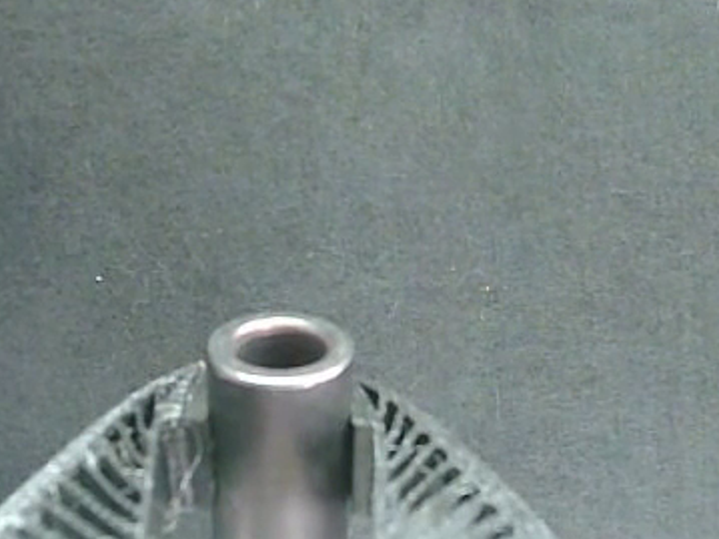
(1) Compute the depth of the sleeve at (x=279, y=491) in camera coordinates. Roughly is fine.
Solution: Approx. 121 mm
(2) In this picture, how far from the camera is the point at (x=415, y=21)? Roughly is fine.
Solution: Approx. 265 mm
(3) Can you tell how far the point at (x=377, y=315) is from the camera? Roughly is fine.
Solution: Approx. 251 mm
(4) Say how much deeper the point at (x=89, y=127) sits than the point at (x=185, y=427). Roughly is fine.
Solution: Approx. 126 mm
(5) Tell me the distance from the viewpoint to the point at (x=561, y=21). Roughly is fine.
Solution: Approx. 274 mm
